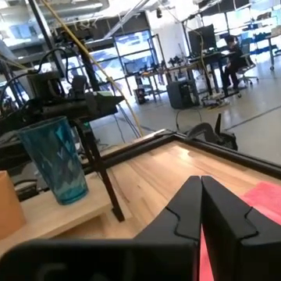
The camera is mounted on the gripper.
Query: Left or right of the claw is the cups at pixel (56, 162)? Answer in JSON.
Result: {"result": "left"}
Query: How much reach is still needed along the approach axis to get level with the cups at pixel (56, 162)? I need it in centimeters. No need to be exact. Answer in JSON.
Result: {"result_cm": 32}
